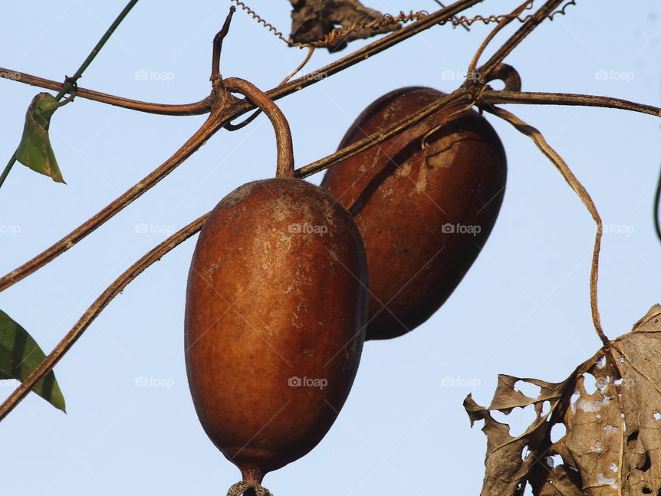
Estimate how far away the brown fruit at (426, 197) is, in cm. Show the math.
Edges: (408, 86), (407, 332)
Physical size: about 6.3 cm
Size in the image = sqrt((408 - 407)^2 + (332 - 86)^2) = 246 px
Focal length: about 3070 px
Distance = focal length * physical size / size in the image = 3070 * 6.3 / 246 = 78.6 cm
